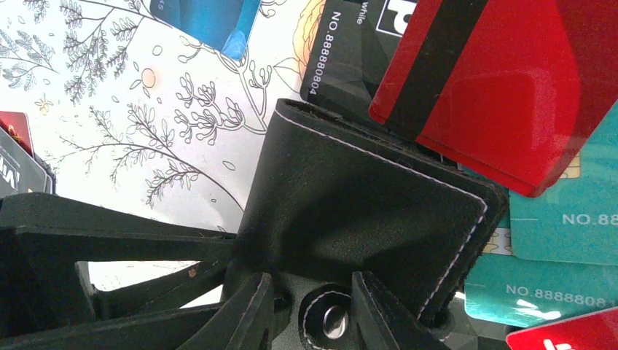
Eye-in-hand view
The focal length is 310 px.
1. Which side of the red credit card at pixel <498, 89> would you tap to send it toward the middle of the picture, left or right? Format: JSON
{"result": "right"}
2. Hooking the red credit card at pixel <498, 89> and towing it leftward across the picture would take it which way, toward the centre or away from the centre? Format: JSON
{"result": "toward the centre"}
